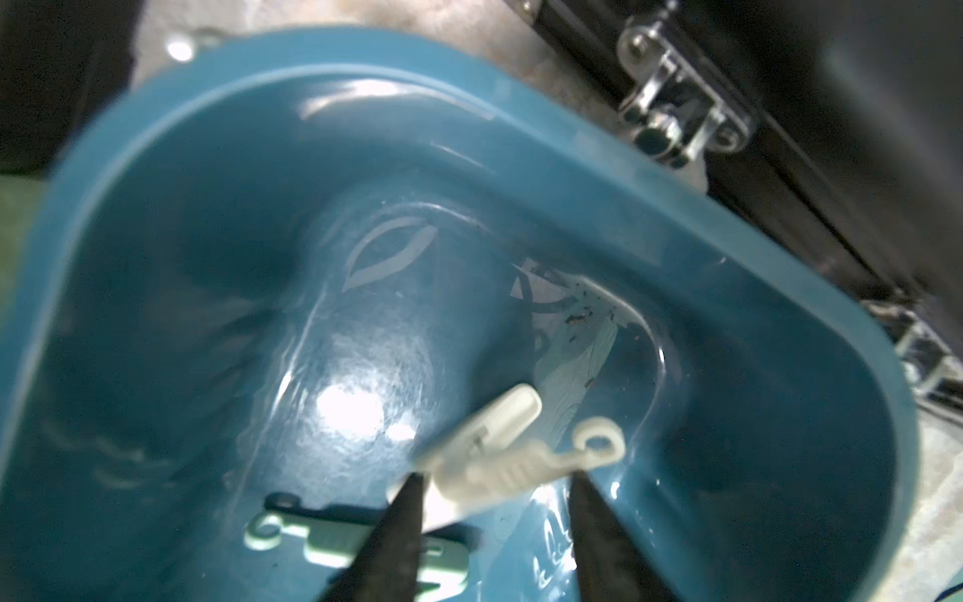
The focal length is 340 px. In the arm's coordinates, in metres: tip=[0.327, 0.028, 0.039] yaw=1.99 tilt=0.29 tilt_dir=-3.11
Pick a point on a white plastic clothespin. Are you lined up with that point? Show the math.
White plastic clothespin: pixel (495, 442)
Going straight down, the gripper lands at: (484, 435)
Gap right in the picture ≈ 0.004 m
Gap up in the picture ≈ -0.003 m
Picture right, in the arm's axes = (cos(yaw), sin(yaw)) = (cos(1.99), sin(1.99)) = (-0.407, 0.913)
Picture up, in the arm's axes = (-sin(yaw), cos(yaw)) = (-0.913, -0.407)
Move = gap right × picture right + gap up × picture up = 0.004 × (-0.407, 0.913) + (-0.003) × (-0.913, -0.407) = (0.001, 0.005) m
New position = tip + move = (0.327, 0.028) + (0.001, 0.005) = (0.328, 0.033) m
Length of the move = √(0.001² + 0.005²) = 0.005 m
Lined up (within 0.02 m)? 0.005 < 0.02, so yes
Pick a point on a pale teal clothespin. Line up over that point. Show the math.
Pale teal clothespin: pixel (323, 536)
Going straight down, the gripper lands at: (484, 435)
Gap right in the picture ≈ -0.058 m
Gap up in the picture ≈ -0.035 m
Picture right, in the arm's axes = (cos(yaw), sin(yaw)) = (cos(1.99), sin(1.99)) = (-0.407, 0.913)
Picture up, in the arm's axes = (-sin(yaw), cos(yaw)) = (-0.913, -0.407)
Move = gap right × picture right + gap up × picture up = -0.058 × (-0.407, 0.913) + (-0.035) × (-0.913, -0.407) = (0.056, -0.039) m
New position = tip + move = (0.327, 0.028) + (0.056, -0.039) = (0.383, -0.011) m
Length of the move = √(0.056² + (-0.039)²) = 0.068 m
Lined up before moving (within 0.02 m)? 0.068 ≥ 0.02, so no
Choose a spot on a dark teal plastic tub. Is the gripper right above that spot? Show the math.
Dark teal plastic tub: pixel (156, 115)
Going straight down, the gripper lands at: (484, 435)
Gap right in the picture ≈ -0.051 m
Gap up in the picture ≈ 0.081 m
Picture right, in the arm's axes = (cos(yaw), sin(yaw)) = (cos(1.99), sin(1.99)) = (-0.407, 0.913)
Picture up, in the arm's axes = (-sin(yaw), cos(yaw)) = (-0.913, -0.407)
Move = gap right × picture right + gap up × picture up = -0.051 × (-0.407, 0.913) + 0.081 × (-0.913, -0.407) = (-0.053, -0.080) m
New position = tip + move = (0.327, 0.028) + (-0.053, -0.080) = (0.274, -0.052) m
Length of the move = √((-0.053)² + (-0.080)²) = 0.096 m
Lined up (within 0.02 m)? 0.096 ≥ 0.02, so no
